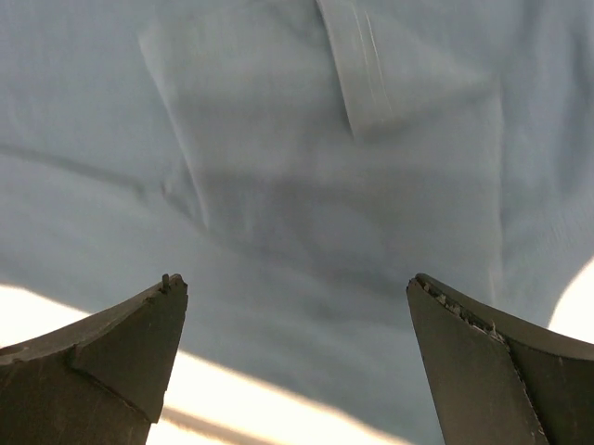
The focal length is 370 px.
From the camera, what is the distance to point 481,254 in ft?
0.66

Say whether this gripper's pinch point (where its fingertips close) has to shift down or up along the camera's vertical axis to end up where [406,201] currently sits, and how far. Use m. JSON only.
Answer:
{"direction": "up", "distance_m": 0.036}

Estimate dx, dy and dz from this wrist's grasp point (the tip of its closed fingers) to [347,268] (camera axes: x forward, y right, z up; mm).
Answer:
(77, 30, -4)

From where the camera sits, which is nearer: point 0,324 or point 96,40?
point 96,40

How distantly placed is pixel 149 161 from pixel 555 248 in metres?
0.25

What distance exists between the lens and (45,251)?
30.2 centimetres

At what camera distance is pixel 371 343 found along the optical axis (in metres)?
0.23

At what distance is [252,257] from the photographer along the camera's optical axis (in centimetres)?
24.4

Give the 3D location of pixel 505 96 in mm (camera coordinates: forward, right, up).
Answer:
(176, 99, 62)

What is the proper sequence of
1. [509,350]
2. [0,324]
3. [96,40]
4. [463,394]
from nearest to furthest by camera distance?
1. [509,350]
2. [463,394]
3. [96,40]
4. [0,324]

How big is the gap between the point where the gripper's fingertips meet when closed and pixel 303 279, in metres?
0.09

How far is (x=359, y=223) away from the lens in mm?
216

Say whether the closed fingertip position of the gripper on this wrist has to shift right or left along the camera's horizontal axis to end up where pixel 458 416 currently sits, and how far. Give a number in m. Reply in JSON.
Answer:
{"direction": "right", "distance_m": 0.047}

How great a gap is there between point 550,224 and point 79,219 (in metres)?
0.32

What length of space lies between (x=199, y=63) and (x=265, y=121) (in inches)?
2.13

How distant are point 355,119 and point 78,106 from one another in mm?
194

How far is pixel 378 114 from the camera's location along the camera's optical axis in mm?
196

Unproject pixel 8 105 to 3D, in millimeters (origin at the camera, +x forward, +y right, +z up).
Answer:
(270, -219, 90)

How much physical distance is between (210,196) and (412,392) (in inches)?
7.27

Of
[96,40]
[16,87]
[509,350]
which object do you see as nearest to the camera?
[509,350]

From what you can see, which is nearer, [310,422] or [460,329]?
[460,329]

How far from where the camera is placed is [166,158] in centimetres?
24.3

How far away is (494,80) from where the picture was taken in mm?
176

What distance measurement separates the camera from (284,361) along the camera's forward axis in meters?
0.26

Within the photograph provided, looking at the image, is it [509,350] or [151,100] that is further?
[151,100]

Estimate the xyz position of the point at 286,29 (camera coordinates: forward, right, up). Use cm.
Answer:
(19.7, -0.8, 10.7)

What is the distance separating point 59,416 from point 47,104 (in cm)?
26.4
